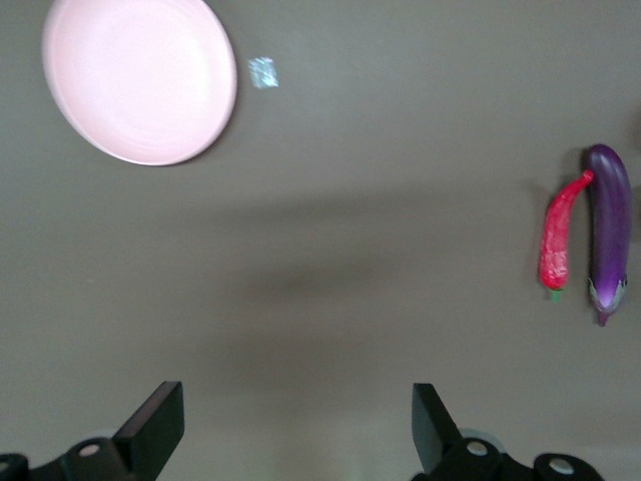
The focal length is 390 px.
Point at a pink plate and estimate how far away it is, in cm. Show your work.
Position in the image: (138, 79)
Opposite edges: (47, 83), (236, 83)
Apparent span = 236 - 47 = 189 px
Physical span ~ 20.4 cm
Distance = focal length * physical span / apparent span = 390 * 20.4 / 189 = 42.1 cm
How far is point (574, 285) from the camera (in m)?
0.529
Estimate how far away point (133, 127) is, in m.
0.451
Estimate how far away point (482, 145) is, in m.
0.474
